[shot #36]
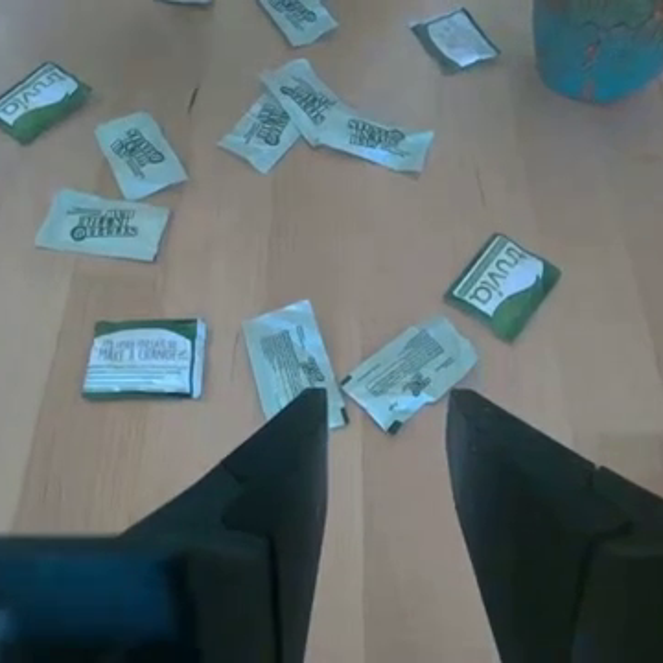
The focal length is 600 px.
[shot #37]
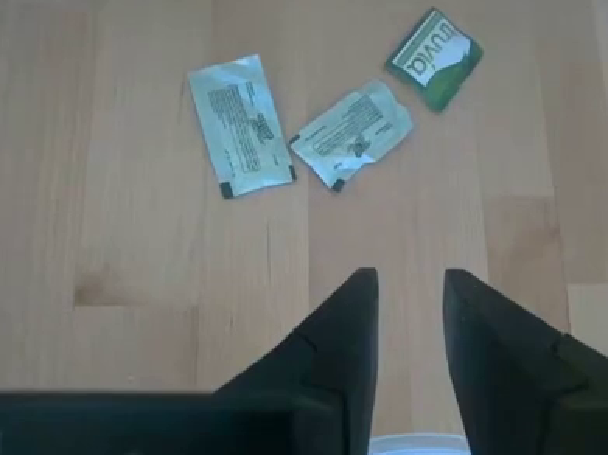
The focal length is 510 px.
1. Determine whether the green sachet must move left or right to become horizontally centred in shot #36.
right
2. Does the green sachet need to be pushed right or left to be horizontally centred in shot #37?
left
